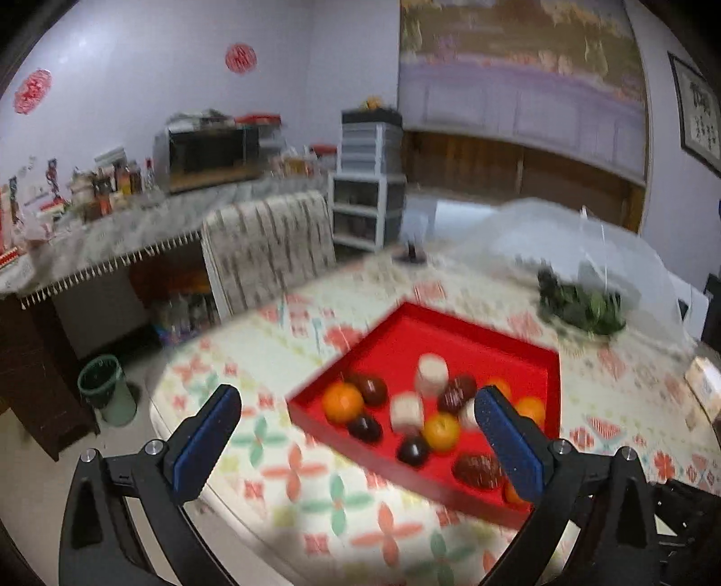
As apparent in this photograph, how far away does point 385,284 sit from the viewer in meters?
0.515

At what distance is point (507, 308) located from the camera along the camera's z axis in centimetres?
45.5

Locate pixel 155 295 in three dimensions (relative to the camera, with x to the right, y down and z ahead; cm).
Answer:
(-113.0, -5.3, 124.0)

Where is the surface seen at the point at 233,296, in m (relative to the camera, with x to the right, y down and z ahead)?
(-0.285, -0.019, 0.588)

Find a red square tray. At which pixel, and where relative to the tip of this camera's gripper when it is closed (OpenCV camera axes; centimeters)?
[451,325], offset (12.8, -0.7, 23.2)

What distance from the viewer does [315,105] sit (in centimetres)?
170.6

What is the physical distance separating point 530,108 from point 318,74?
1542 millimetres

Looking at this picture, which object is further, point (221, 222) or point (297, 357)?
point (221, 222)

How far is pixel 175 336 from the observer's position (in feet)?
4.012

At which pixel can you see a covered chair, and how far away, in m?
[266, 253], 0.644 m

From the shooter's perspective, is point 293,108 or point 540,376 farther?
point 293,108

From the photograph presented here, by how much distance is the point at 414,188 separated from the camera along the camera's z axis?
5.409 ft

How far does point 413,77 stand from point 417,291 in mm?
1586

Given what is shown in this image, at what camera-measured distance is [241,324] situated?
0.377 metres

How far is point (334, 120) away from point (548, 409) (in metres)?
2.084

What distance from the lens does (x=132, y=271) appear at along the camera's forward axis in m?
1.097

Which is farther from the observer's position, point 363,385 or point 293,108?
point 293,108

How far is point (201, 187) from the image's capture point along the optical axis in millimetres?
1017

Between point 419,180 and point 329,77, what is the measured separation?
42.13 inches
